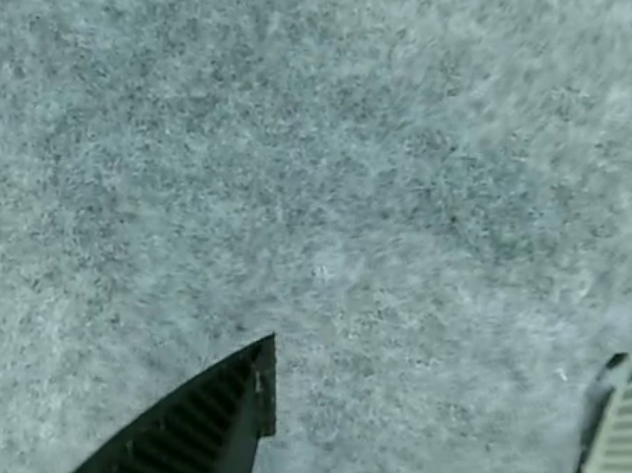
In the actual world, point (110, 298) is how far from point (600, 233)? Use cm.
12.2 cm
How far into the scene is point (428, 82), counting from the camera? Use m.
0.149 m
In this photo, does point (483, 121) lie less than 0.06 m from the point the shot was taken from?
No
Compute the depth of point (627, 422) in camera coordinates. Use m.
0.097 m
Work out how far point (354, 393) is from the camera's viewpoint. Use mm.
156 mm
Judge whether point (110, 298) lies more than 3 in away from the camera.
Yes
